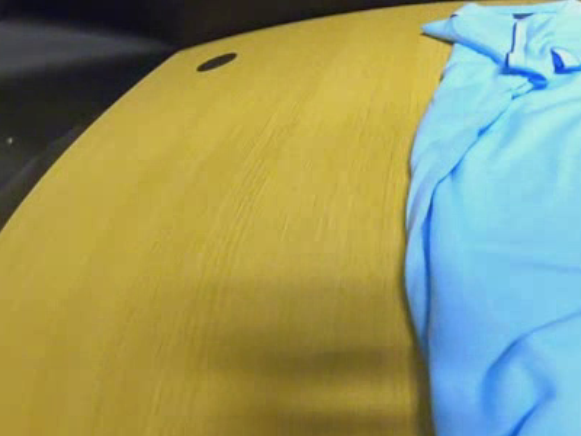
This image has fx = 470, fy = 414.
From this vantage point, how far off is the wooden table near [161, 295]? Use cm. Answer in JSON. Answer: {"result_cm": 25.4}
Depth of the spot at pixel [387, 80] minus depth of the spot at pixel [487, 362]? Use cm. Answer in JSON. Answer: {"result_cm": 23.0}
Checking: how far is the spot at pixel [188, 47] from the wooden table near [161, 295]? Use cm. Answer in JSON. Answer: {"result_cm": 58.4}
